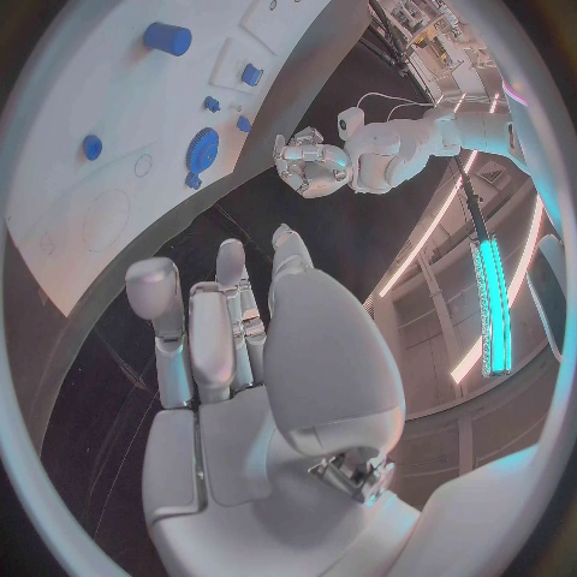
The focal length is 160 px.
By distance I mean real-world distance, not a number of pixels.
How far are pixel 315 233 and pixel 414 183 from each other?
85.5 centimetres

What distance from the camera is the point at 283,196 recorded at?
91.4 cm

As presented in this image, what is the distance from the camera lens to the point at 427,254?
87.49 inches

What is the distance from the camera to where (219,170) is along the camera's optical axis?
29.1 cm

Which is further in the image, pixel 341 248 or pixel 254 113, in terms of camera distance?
pixel 341 248

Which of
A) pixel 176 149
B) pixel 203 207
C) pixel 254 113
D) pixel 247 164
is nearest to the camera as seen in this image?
pixel 176 149

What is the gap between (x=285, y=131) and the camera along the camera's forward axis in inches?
19.13

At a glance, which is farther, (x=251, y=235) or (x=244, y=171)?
(x=251, y=235)

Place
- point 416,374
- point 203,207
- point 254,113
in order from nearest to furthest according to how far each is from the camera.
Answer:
point 254,113 → point 203,207 → point 416,374

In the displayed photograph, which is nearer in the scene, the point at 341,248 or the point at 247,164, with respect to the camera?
the point at 247,164

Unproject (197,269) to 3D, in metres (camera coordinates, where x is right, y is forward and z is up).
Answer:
(-0.410, 0.711, 0.070)

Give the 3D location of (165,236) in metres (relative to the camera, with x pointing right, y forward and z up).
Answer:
(-0.220, 0.249, 0.078)

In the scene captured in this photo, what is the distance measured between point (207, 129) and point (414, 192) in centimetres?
139.9

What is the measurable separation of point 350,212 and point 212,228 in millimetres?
864

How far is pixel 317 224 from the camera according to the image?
1020 millimetres

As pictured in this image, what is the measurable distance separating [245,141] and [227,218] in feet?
1.828

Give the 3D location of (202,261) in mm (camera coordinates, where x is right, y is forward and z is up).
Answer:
(-394, 730, 105)

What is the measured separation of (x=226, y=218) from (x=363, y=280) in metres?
1.081

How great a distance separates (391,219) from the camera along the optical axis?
1.012m

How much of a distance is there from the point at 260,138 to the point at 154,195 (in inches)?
12.45

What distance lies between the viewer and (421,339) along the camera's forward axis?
6.960 feet

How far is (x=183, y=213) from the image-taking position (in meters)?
0.265

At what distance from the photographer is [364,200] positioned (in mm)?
955
